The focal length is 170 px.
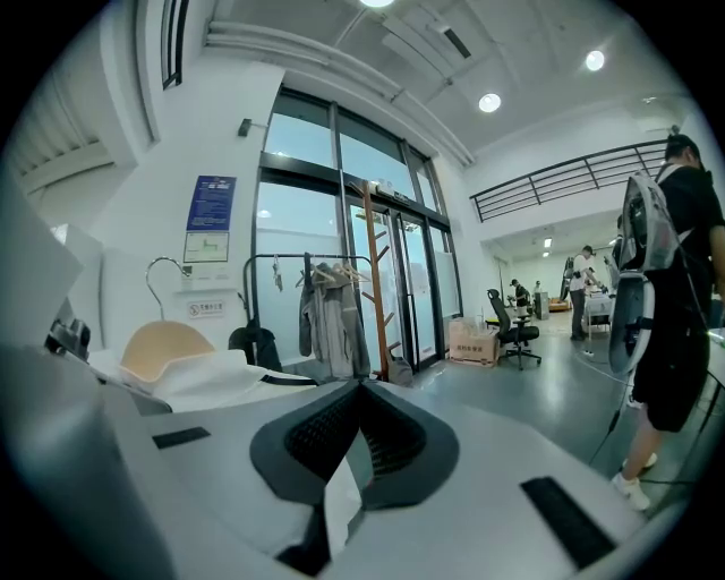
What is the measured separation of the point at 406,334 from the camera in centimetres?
223.7

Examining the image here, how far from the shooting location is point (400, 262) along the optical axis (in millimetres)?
2285

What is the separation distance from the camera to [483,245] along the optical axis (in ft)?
13.002

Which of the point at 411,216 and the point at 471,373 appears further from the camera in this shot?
the point at 411,216

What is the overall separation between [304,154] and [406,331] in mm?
2577

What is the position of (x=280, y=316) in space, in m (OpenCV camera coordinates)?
(-0.714, 0.197, 1.413)

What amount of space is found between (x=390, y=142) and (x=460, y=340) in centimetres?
397.6

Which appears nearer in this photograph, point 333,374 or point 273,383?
point 273,383

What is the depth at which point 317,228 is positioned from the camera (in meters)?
1.716

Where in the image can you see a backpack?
(648,227)

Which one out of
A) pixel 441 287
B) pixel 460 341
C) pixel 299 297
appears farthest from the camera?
pixel 441 287

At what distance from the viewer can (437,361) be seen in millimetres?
2623

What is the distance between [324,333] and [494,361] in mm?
2463

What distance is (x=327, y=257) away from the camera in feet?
4.331

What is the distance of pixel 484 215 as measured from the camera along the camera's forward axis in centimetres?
375.9

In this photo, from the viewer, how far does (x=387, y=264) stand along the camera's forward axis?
7.197 feet

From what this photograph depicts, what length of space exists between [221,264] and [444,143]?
5.153 meters

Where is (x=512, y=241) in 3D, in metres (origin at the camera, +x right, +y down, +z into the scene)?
(4.089, -1.422, 3.678)
